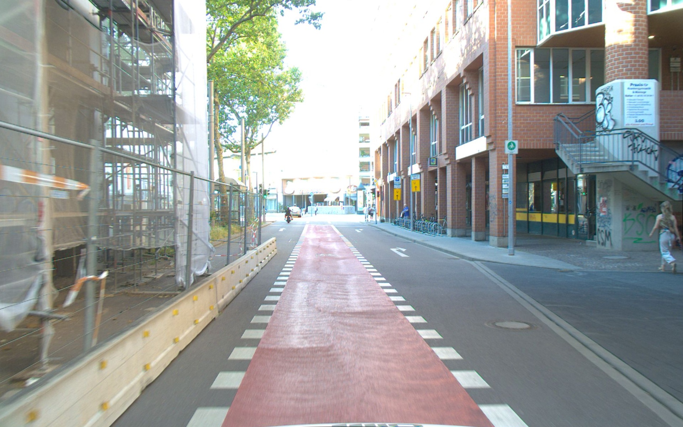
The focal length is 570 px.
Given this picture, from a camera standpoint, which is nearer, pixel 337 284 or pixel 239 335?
pixel 239 335

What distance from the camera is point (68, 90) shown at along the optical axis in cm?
845

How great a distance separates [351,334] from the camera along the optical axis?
288 inches

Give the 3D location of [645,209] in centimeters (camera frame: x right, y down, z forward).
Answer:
(956, -3, 1843)

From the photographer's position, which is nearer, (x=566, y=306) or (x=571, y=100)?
(x=566, y=306)

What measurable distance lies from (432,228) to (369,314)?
2351cm

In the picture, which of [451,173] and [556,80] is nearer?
[556,80]

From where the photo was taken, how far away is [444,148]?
30202mm

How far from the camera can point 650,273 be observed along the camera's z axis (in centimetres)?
1355

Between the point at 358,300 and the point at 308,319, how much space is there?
192 centimetres

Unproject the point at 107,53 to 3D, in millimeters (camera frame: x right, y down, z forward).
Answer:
(-4064, -2538, 9760)

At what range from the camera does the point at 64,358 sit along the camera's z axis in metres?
6.06

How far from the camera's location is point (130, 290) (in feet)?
35.3

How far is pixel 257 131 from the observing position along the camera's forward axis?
51.9m

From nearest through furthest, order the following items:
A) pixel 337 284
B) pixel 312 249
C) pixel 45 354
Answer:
pixel 45 354 → pixel 337 284 → pixel 312 249

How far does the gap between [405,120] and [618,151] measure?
82.5 ft

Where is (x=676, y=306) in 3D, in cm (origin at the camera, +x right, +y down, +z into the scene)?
(526, 148, 918)

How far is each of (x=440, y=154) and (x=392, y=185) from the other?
2088 centimetres

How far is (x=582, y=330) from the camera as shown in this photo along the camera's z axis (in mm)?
7401

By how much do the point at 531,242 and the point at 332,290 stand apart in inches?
544

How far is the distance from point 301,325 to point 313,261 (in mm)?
9531

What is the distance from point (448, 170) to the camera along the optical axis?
30328mm

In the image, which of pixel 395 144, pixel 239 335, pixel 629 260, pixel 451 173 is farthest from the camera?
pixel 395 144
